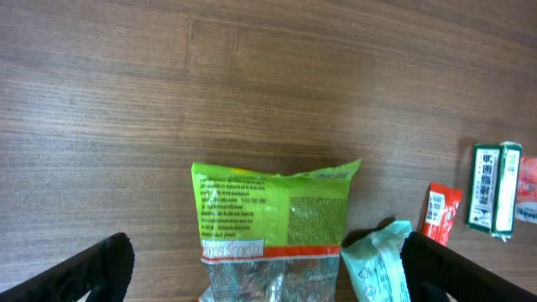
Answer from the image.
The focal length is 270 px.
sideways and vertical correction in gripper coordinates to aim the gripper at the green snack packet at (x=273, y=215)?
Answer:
Right 0.004 m, then down 0.063 m
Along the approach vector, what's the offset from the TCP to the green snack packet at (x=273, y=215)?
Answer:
0.094 m
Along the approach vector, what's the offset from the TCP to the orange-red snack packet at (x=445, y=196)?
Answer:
0.164 m
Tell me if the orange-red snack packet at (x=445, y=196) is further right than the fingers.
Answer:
Yes
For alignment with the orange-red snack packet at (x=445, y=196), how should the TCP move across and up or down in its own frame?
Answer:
Right 0.186 m, then down 0.096 m
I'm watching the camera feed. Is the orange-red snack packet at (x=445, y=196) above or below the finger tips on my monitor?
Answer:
Above
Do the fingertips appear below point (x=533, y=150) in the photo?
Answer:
Yes
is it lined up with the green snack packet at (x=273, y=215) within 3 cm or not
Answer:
No
